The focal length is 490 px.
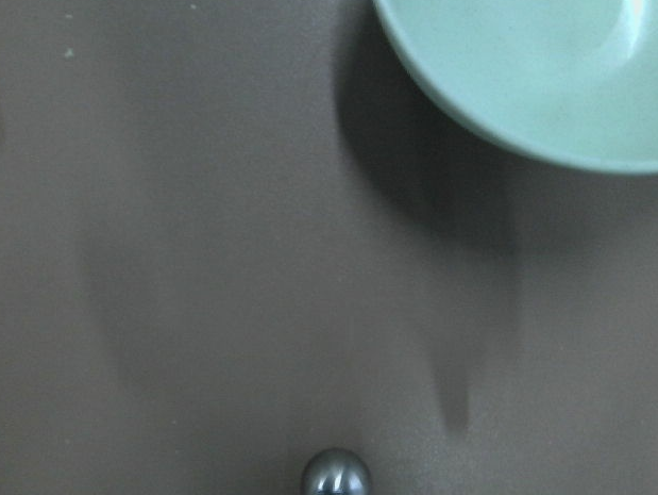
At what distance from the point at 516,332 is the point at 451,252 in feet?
0.122

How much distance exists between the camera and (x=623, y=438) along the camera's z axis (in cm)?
17.8

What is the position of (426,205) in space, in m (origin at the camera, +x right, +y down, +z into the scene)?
(0.035, -0.015, 0.174)

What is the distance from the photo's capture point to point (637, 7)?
0.539ft

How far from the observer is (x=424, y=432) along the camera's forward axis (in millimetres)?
179

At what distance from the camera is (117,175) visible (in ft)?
0.575

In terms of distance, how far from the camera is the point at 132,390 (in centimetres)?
17.9

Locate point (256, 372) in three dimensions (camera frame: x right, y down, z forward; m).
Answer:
(-0.026, 0.045, 0.178)

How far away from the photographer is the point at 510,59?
16.7 cm

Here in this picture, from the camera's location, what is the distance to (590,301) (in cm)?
17.6

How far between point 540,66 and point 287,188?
9.6 cm

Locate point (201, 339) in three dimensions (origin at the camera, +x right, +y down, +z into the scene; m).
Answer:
(-0.046, 0.033, 0.178)

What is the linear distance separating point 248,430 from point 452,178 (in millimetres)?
117

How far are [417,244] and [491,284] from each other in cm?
3.0

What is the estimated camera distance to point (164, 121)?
0.571 ft

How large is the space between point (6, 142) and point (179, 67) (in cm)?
6.7

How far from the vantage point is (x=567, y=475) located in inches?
7.05

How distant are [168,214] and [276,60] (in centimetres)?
6.7
